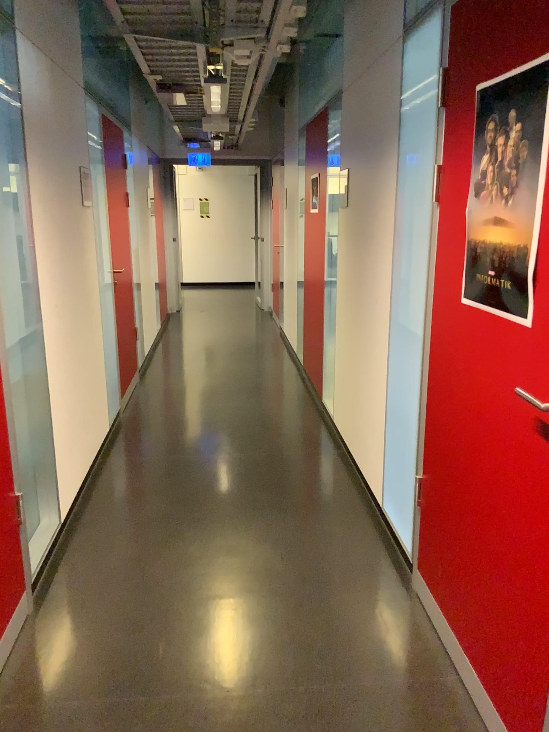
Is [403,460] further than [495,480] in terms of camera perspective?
Yes

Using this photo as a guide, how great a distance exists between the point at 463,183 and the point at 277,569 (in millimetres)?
1692

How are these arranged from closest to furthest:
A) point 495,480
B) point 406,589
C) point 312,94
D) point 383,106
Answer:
point 495,480, point 406,589, point 383,106, point 312,94

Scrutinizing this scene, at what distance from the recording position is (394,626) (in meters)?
2.21

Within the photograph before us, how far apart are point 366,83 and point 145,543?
7.77ft

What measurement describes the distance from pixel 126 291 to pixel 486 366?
324 cm

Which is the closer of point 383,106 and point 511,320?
point 511,320

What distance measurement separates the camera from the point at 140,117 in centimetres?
449

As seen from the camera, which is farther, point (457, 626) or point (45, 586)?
point (45, 586)

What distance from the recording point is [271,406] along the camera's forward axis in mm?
4707

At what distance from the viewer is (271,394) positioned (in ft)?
16.4

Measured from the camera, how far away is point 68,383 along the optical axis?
2.87 meters

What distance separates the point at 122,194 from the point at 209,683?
341 cm

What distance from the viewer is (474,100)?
5.68ft

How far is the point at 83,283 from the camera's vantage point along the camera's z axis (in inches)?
128

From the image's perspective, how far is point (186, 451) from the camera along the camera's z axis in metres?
3.78

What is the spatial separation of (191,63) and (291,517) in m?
2.62

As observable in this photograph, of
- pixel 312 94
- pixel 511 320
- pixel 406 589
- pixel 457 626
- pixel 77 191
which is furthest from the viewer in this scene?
pixel 312 94

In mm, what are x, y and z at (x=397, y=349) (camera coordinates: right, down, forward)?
(538, -39, 2637)

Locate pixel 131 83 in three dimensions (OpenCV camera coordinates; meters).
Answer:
(-0.95, -1.84, 4.06)

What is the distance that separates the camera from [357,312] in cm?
332

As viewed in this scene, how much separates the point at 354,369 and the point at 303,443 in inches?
28.7

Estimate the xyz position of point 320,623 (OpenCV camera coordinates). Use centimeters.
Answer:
(17, 97, 222)
